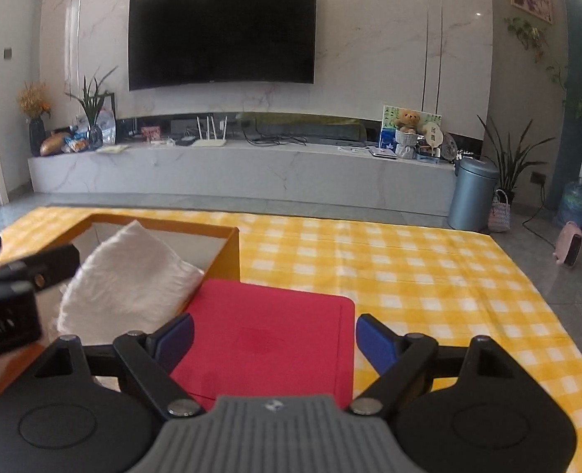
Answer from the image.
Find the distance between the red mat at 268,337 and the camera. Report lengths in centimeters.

~17.1 cm

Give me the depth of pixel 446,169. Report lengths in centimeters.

~161.5 cm

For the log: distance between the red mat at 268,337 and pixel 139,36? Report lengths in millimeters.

~2147 mm

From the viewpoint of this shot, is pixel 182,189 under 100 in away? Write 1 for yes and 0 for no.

1

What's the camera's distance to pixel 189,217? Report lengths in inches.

~23.2 in

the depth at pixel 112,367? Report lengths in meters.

~0.074 m

